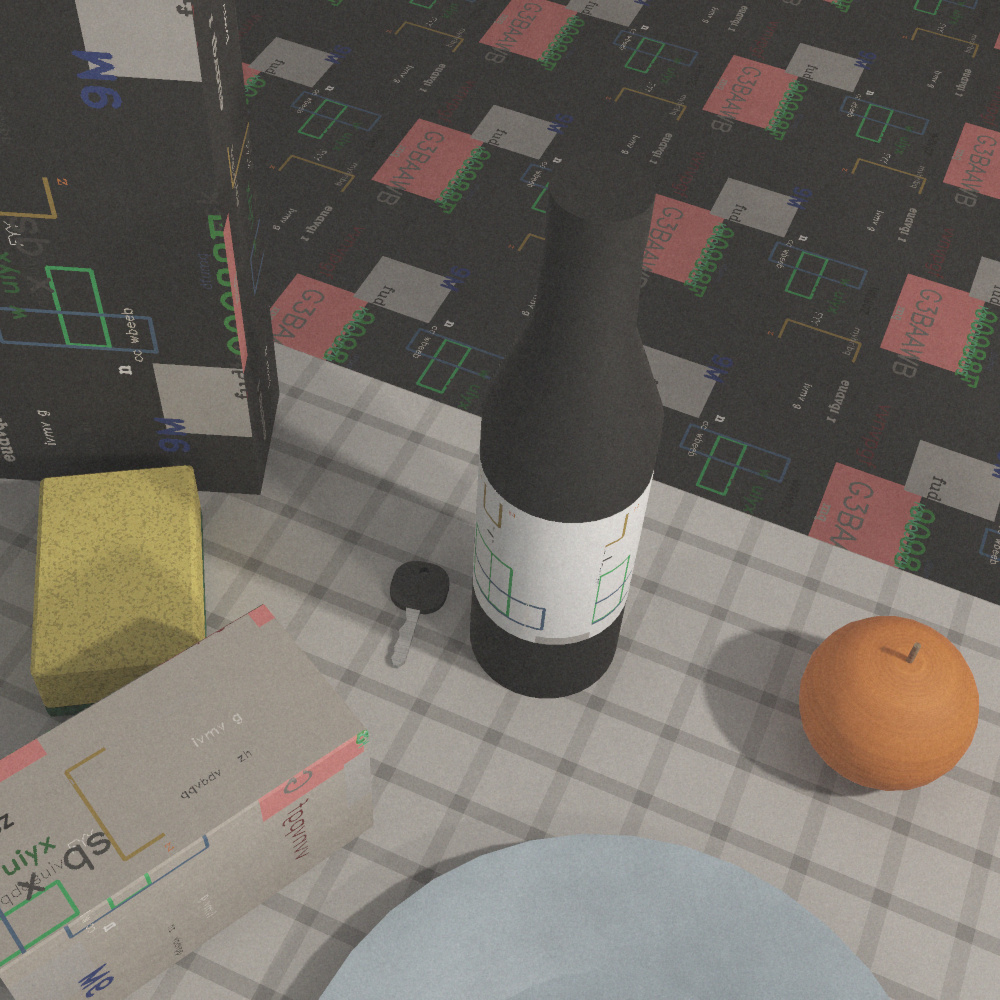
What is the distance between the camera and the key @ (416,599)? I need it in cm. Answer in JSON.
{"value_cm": 57.8}
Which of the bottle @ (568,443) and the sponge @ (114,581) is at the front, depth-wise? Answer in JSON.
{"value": "bottle"}
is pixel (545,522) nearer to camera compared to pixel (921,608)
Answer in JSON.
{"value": true}
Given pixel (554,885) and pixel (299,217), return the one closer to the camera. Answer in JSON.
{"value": "pixel (554,885)"}
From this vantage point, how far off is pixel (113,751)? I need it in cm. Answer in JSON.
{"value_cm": 45.3}
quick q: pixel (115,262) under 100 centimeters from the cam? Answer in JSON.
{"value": true}
